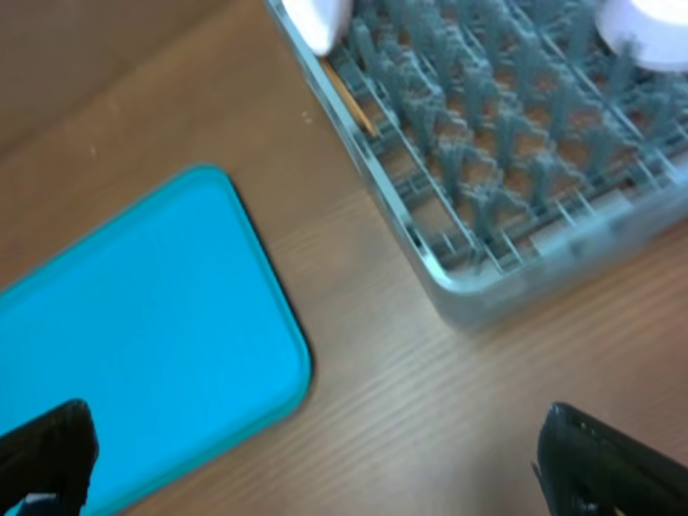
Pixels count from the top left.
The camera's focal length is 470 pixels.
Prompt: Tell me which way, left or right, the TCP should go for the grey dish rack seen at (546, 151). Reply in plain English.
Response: Should be right.

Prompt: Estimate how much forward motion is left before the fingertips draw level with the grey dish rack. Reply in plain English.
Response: About 0.354 meters.

